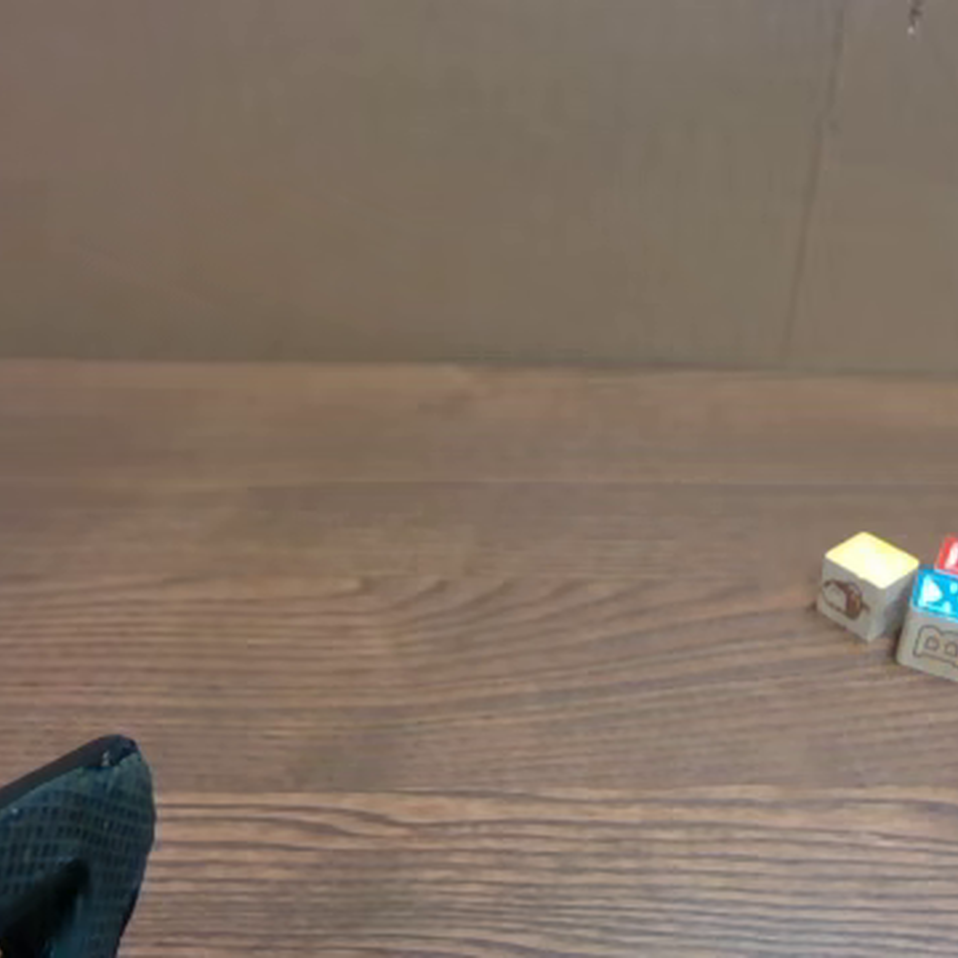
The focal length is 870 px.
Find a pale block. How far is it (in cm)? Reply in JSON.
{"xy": [868, 568], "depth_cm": 36.3}
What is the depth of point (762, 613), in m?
0.38
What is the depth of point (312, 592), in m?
0.38
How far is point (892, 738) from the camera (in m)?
0.32
